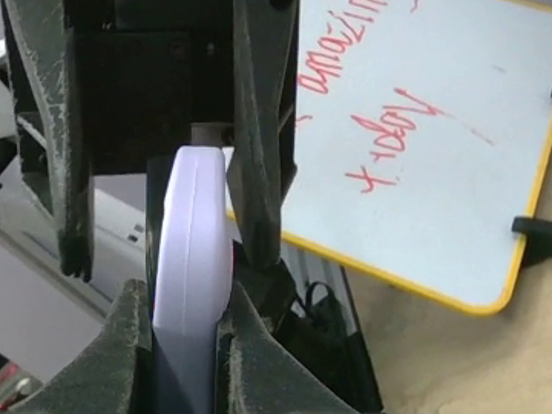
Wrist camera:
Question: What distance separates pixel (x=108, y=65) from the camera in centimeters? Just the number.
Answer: 22

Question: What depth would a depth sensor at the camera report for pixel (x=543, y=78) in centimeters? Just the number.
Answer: 60

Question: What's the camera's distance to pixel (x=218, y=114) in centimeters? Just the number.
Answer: 24

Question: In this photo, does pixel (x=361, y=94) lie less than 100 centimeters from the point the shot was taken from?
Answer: Yes.

